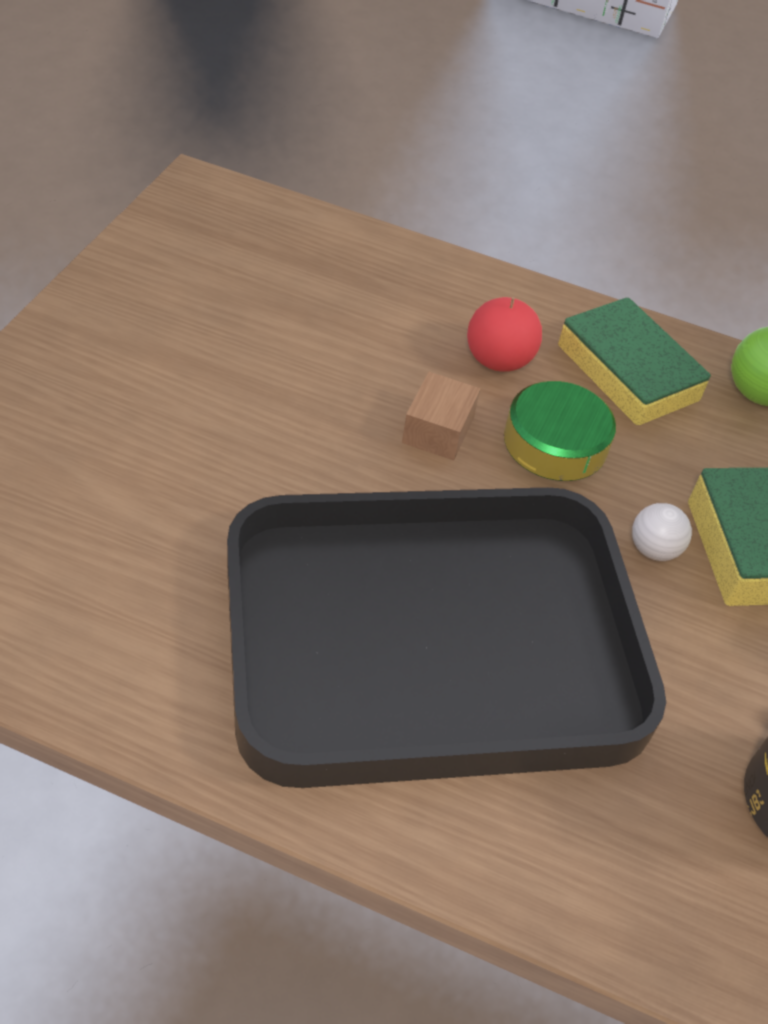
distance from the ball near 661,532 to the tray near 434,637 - 18.5 centimeters
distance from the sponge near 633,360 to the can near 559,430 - 11.9 centimeters
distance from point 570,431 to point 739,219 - 176.4 centimeters
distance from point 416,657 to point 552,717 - 9.9 centimeters
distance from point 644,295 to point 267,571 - 161.3 centimeters
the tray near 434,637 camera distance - 78.2 centimeters
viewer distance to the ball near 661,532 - 82.0 centimeters
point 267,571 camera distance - 80.4 centimeters
